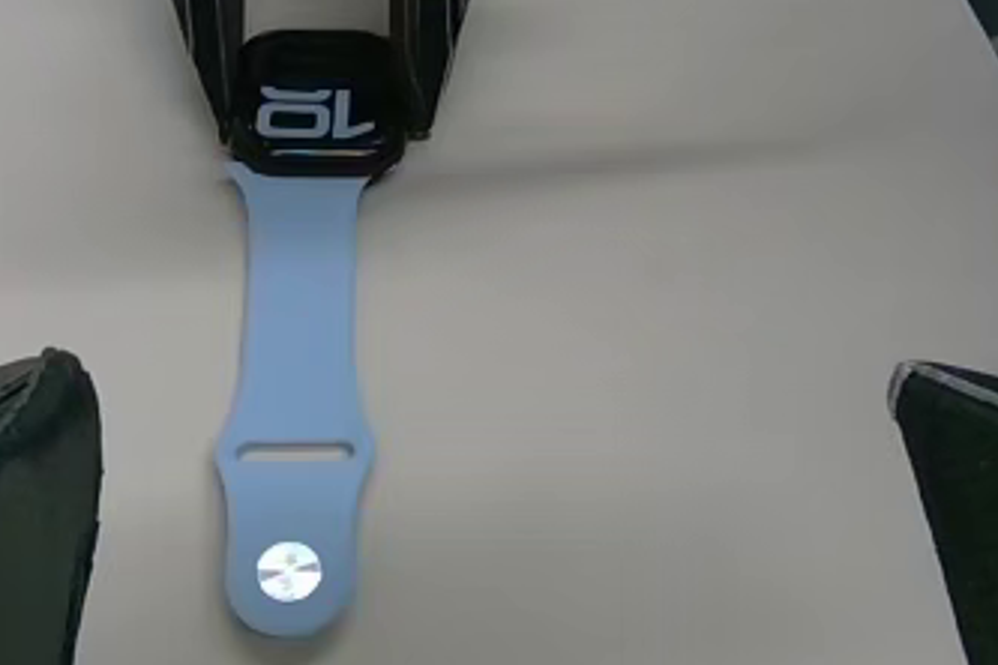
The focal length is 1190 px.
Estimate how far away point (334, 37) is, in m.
0.25
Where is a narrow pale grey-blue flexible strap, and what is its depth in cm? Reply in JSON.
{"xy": [295, 408], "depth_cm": 20.6}
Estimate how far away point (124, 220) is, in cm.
22.9
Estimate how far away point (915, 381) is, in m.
0.10
